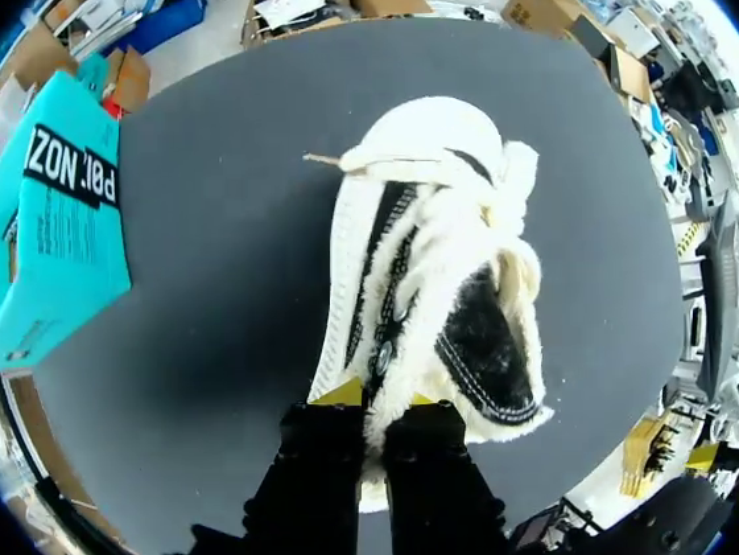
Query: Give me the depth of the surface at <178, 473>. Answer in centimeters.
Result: 19.6 cm.
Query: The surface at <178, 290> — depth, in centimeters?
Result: 21.1 cm.
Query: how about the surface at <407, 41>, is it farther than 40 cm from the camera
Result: No.
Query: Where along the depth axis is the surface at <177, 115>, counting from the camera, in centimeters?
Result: 21.8 cm.
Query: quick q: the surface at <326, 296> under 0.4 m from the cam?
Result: Yes.
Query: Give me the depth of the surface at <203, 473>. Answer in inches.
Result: 7.9 in.
